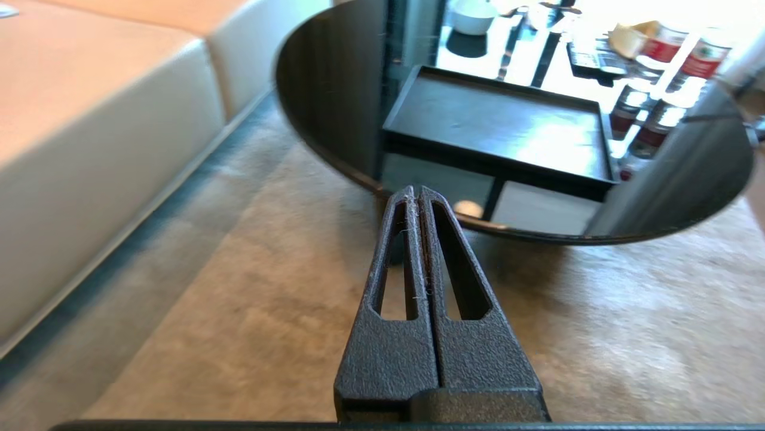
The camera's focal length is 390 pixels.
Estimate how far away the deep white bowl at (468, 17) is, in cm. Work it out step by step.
Physical size: about 9.3 cm
Opposite edges: (453, 17), (494, 17)
Size in pixels = 494 - 453 = 41 px
Distance = focal length * physical size / size in pixels = 390 * 9.3 / 41 = 88.5 cm
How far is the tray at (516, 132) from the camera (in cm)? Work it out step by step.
Physical size: about 35.7 cm
Opposite edges: (394, 105), (609, 154)
Size in pixels = sqrt((609 - 394)^2 + (154 - 105)^2) = 221 px
Distance = focal length * physical size / size in pixels = 390 * 35.7 / 221 = 63.0 cm
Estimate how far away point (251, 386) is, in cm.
75.8
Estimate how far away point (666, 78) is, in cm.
75.8
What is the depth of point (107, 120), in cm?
71.0
